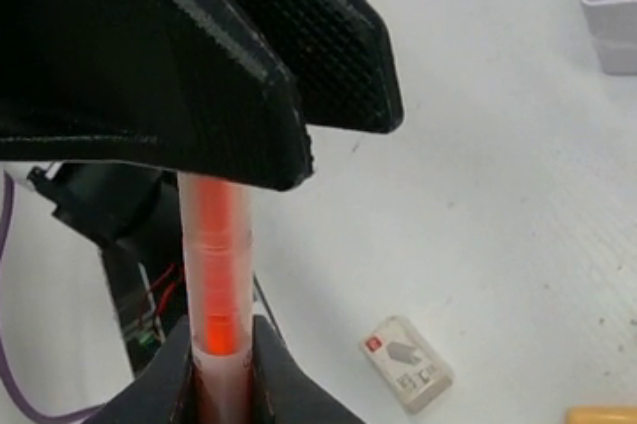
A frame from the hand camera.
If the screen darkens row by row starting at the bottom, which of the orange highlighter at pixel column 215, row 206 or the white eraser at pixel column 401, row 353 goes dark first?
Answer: The white eraser.
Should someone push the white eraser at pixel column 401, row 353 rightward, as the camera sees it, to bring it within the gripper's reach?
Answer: No.
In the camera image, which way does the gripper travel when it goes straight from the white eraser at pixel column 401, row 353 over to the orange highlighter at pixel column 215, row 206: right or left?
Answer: Left.
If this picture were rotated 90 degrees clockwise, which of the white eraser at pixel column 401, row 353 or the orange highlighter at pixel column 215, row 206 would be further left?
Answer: The white eraser.
